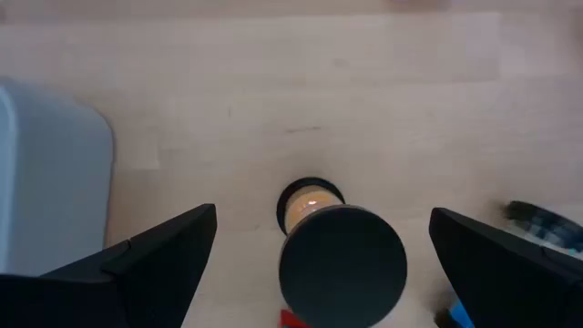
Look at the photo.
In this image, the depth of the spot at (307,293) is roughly 0.107 meters.
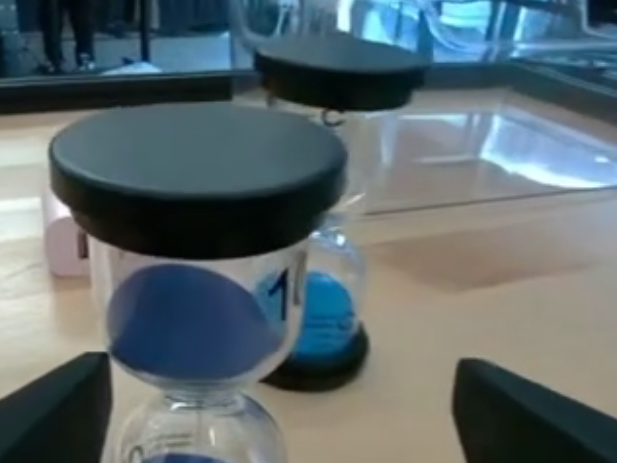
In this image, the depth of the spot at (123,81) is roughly 0.462 meters.
